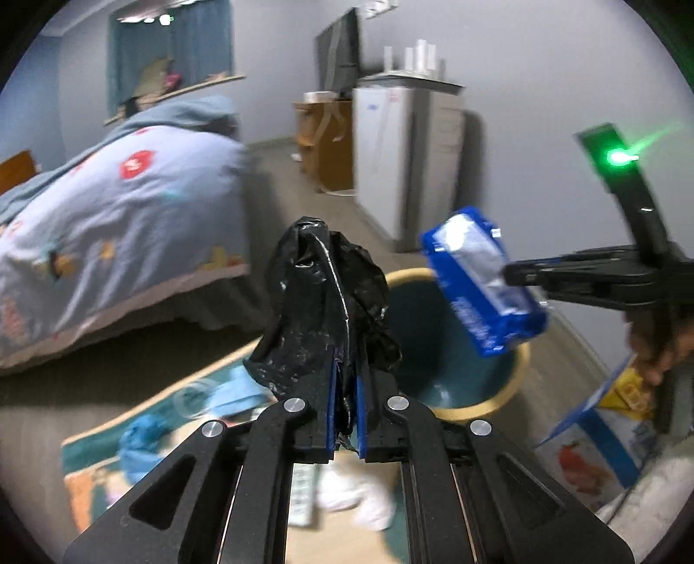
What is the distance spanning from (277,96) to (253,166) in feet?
3.561

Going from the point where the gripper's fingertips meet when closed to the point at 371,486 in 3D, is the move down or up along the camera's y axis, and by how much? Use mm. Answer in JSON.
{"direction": "down", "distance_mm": 163}

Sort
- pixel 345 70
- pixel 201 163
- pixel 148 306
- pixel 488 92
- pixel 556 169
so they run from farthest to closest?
pixel 345 70 > pixel 488 92 > pixel 556 169 > pixel 148 306 > pixel 201 163

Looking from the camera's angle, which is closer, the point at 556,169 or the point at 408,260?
the point at 556,169

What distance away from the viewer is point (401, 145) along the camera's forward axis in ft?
2.297

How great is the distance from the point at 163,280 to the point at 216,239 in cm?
12.4

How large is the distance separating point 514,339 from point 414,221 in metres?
0.744

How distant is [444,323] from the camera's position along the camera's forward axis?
47.8 centimetres

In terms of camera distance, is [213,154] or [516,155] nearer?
[213,154]

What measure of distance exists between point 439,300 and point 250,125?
9.383 feet

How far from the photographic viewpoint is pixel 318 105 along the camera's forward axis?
42.33 inches

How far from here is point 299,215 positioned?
118.8 cm

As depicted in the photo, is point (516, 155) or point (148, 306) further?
point (516, 155)

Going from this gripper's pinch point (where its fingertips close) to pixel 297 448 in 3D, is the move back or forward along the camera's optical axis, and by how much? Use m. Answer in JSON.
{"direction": "back", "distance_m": 0.065}

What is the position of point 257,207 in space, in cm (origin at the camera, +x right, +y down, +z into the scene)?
(-46.3, -40.7, 128.5)

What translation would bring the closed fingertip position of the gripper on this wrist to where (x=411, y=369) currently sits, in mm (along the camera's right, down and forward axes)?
(137, 143, 413)

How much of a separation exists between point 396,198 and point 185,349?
78.4cm

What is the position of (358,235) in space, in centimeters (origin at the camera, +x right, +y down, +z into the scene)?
(4.1, -20.2, 104.1)

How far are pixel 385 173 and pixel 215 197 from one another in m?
0.631

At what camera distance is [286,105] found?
2330mm

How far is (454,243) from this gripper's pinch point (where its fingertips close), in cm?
15.5

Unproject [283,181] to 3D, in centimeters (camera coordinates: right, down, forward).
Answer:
(-41.1, -66.5, 157.8)

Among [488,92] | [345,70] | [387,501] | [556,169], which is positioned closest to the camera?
[387,501]

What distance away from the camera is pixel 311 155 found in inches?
51.53

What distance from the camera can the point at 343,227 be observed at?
108.9cm

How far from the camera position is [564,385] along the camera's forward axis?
0.500 metres

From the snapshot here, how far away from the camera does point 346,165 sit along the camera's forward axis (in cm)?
130.1
